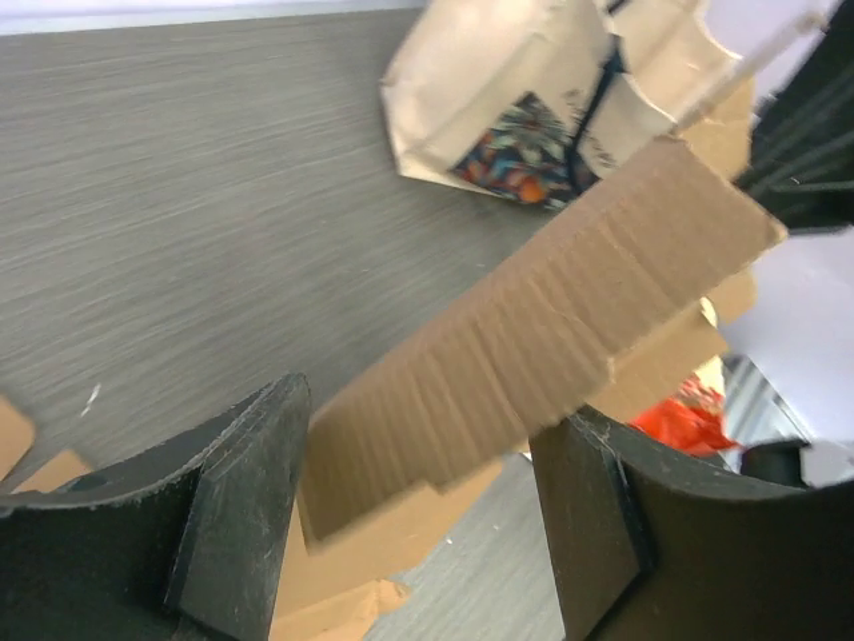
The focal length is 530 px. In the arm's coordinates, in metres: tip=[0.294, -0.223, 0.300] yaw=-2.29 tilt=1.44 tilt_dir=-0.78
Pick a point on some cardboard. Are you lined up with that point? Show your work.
Cardboard: pixel (550, 334)
Spot straight below the gripper: (416, 387)
Offset right in the picture ≈ 0.012 m
Offset up in the picture ≈ -0.003 m
Picture right, in the arm's axes = (cos(yaw), sin(yaw)) = (cos(-2.29), sin(-2.29)) = (-0.659, -0.752)
Picture up, in the arm's axes = (-sin(yaw), cos(yaw)) = (0.752, -0.659)
Move = offset right · picture right + offset up · picture up = 0.012 · (-0.659, -0.752) + (-0.003) · (0.752, -0.659) = (-0.010, -0.007) m
New position = tip + move = (0.294, -0.223) + (-0.010, -0.007) = (0.284, -0.230) m
Distance to move = √((-0.010)² + (-0.007)²) = 0.012 m
Lined up (within 0.02 m)? 0.012 < 0.02, so yes
